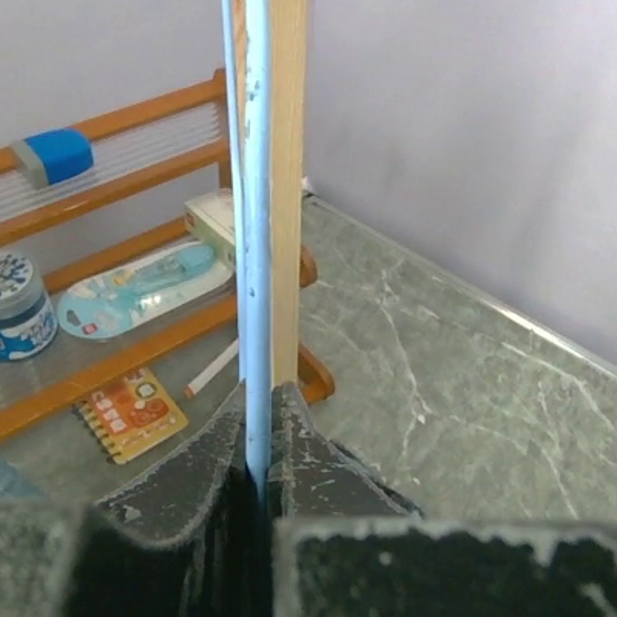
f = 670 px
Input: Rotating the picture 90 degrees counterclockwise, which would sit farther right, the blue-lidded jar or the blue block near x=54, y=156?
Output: the blue-lidded jar
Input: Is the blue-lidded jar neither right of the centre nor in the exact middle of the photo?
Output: yes
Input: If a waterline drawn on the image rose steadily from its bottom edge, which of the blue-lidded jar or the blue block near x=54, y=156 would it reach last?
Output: the blue block
